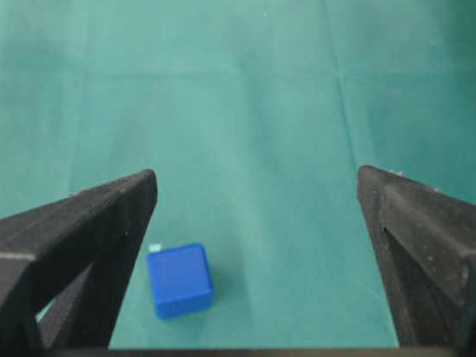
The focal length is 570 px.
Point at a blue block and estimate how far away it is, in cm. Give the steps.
Location: (180, 271)
Edge pixels: (151, 287), (210, 274)
Size in the image = sqrt((210 - 151)**2 + (287 - 274)**2) = 60 px
Real size ~ 3.9 cm
Distance = focal length * real size / size in the image = 570 * 3.9 / 60 = 37.0 cm
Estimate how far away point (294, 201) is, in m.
0.469
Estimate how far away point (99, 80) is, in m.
0.505
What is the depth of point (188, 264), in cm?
37.8
